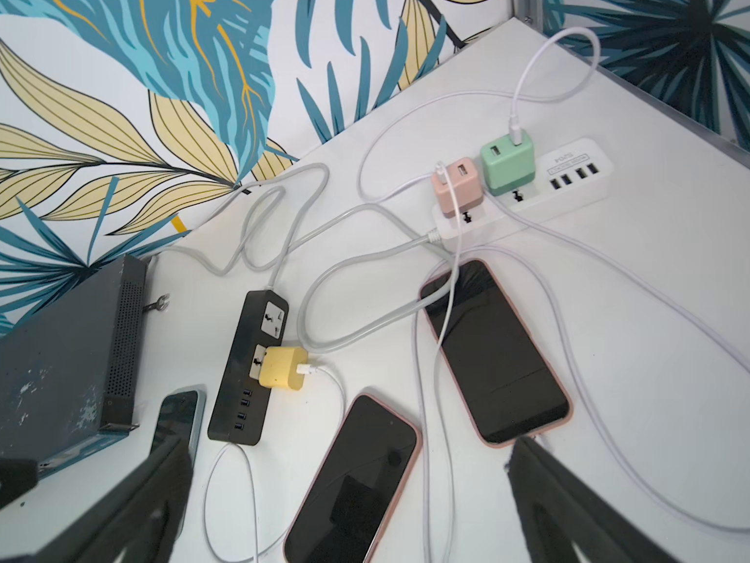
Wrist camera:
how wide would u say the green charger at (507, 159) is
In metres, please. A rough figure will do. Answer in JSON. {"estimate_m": 0.04}
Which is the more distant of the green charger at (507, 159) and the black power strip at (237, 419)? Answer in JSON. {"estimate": "black power strip"}
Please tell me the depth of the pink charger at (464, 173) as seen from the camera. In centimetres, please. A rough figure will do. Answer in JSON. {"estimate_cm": 31}
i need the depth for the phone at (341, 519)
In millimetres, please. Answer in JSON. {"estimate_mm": 280}
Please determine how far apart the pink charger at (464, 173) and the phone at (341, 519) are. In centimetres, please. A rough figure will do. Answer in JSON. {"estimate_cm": 30}
